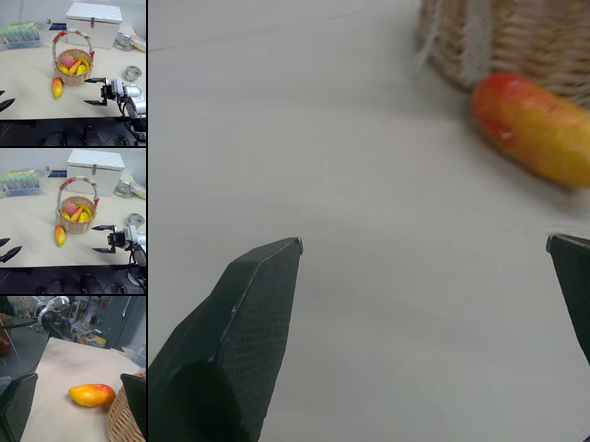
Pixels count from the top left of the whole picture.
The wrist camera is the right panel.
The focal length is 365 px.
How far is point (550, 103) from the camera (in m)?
0.24
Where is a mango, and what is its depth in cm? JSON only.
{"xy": [544, 132], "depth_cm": 23.5}
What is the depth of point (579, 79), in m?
0.26
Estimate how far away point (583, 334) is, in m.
0.08
